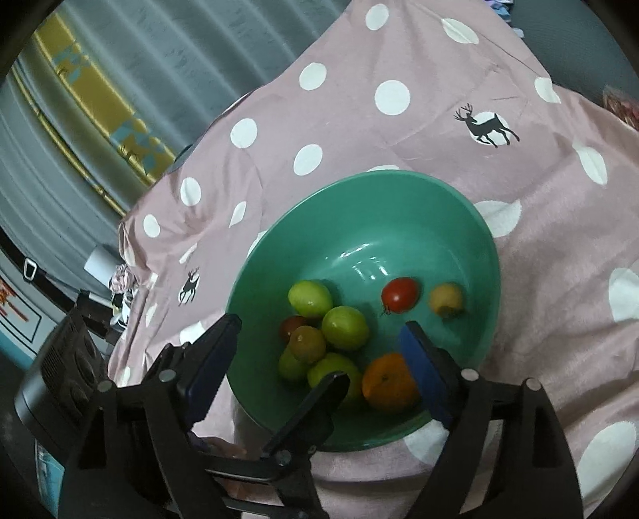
Question: How much distance separates the camera from the surface at (144, 310)?
Answer: about 53.9 cm

Question: How much distance separates the camera from the surface at (461, 275)?
Answer: about 16.5 cm

Question: How much distance separates the camera from the surface at (273, 131)?
Answer: about 46.6 cm

Question: How much distance separates the camera from the surface at (316, 415)?
Answer: about 9.0 cm

Question: How much distance separates the camera from the surface at (495, 344)?
Answer: about 13.5 cm

Question: How much distance separates the camera from the surface at (139, 362)?
Answer: about 40.6 cm

Question: What is the direct line distance between the surface at (232, 270) and the surface at (139, 362)?
Answer: about 34.1 cm

Question: What is the depth value of the surface at (232, 270)?
Answer: about 38.9 cm

